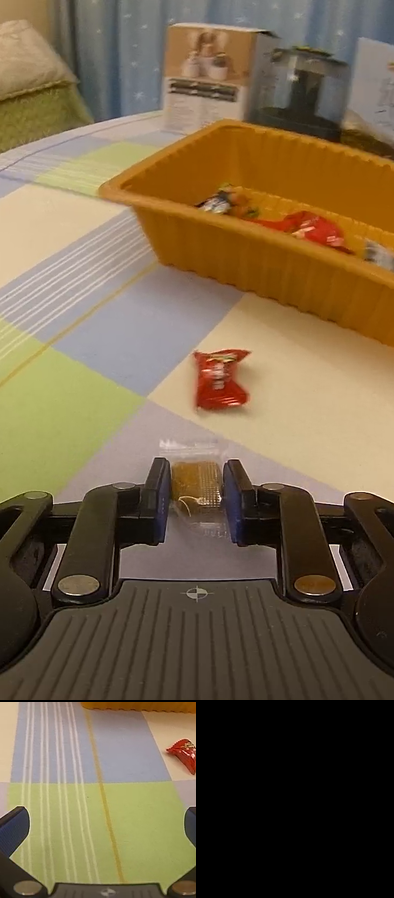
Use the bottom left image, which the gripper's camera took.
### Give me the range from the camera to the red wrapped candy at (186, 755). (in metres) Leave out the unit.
0.265

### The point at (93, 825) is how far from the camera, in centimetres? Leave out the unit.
20.6

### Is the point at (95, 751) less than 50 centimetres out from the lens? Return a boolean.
True

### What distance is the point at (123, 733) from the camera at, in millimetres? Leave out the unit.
282

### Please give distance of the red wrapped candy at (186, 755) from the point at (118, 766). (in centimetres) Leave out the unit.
7.4

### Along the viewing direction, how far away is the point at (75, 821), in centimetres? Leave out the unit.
20.5

